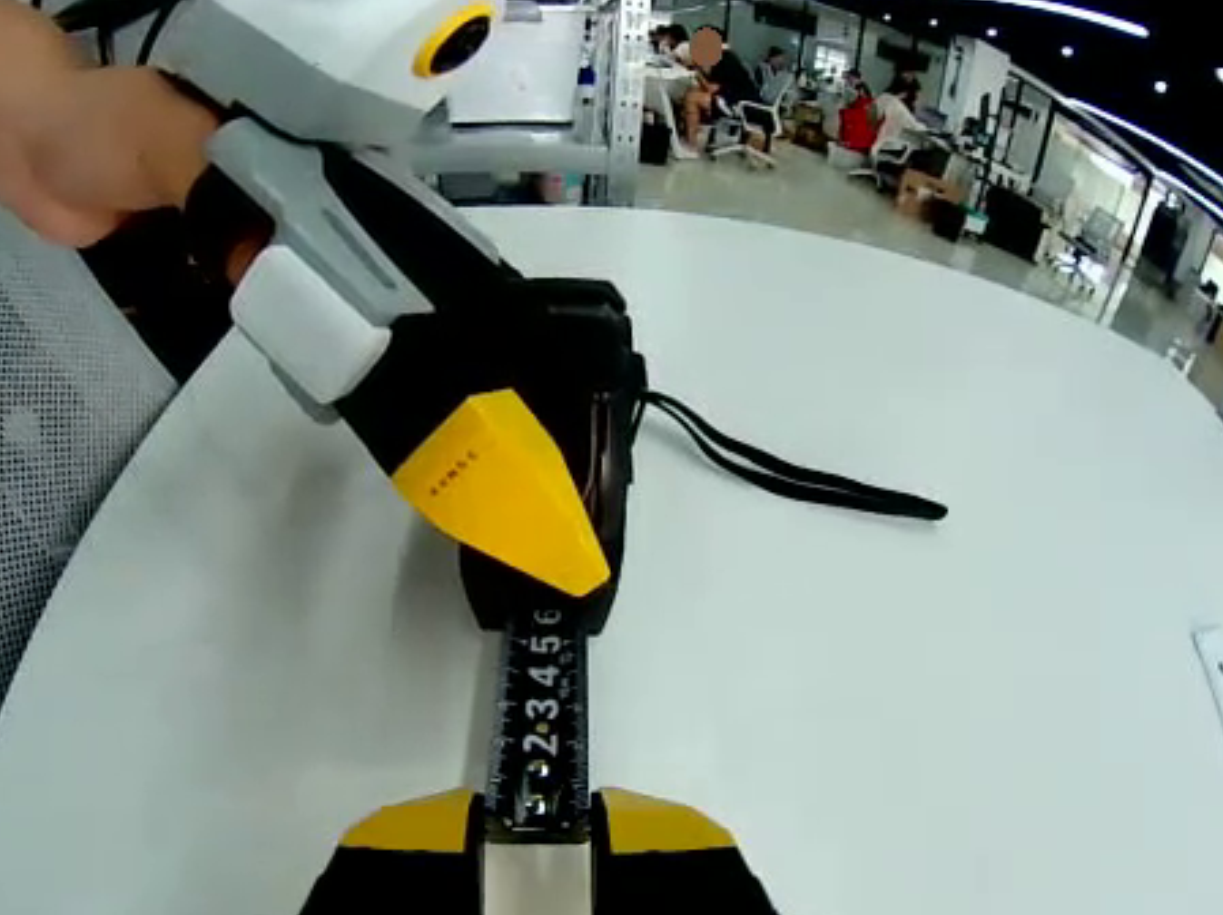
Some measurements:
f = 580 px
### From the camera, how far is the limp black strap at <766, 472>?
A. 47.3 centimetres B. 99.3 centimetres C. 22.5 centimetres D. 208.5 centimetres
C.

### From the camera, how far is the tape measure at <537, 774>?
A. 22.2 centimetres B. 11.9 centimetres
B.

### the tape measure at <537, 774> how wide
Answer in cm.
2.1 centimetres

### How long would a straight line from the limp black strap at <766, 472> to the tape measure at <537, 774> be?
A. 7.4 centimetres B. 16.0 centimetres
B.

